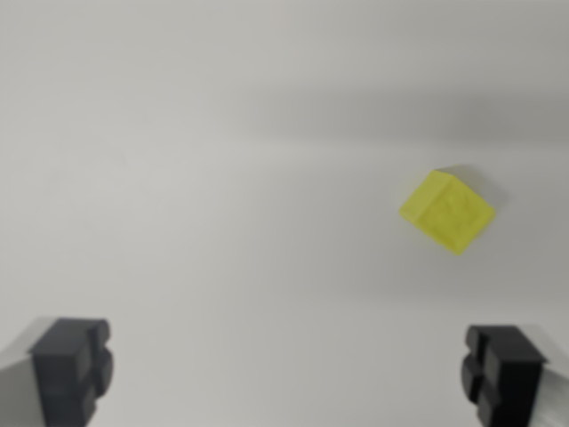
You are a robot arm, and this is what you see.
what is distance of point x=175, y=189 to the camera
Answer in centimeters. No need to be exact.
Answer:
about 46cm
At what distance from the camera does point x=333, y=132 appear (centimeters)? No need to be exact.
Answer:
about 45cm
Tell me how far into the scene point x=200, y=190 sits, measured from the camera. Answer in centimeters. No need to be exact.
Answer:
about 46cm
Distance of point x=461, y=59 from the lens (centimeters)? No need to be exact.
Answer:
about 44cm
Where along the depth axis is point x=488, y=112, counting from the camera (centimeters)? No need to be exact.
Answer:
about 45cm
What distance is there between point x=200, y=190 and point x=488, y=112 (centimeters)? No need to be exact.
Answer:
about 30cm
